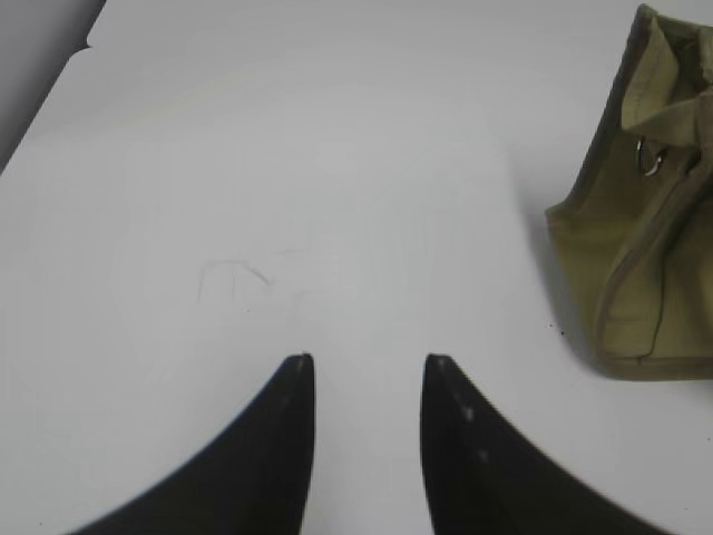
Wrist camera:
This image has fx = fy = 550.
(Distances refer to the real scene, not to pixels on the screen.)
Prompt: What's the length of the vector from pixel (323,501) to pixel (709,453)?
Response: about 24.8 cm

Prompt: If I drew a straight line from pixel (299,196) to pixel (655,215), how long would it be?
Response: about 29.2 cm

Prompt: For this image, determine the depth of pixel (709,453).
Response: about 35.5 cm

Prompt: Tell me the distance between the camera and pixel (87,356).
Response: about 38.9 cm

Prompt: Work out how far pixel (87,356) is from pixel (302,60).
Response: about 42.7 cm

